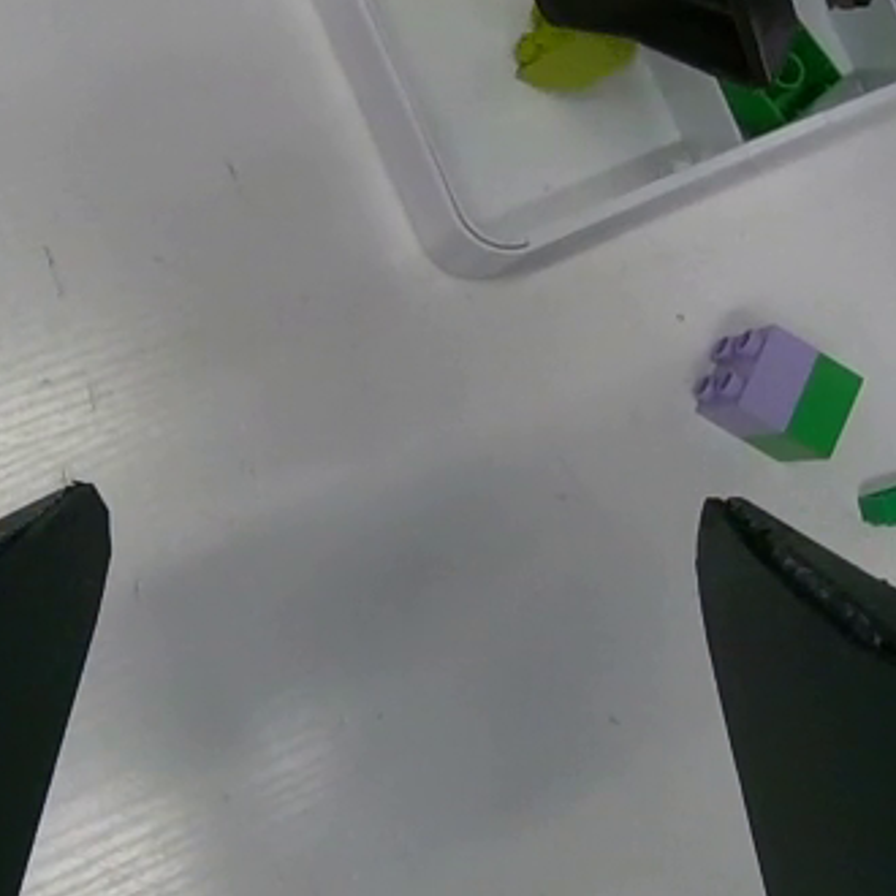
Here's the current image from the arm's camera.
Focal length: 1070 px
1. Quick check: is the lilac brick located at column 750, row 395 to the left of the end effector? (Y/N)
N.
2. If the gripper moves 3 inches straight forward, do its fingertips undershoot the position level with the lilac brick located at column 750, row 395? (Y/N)
Y.
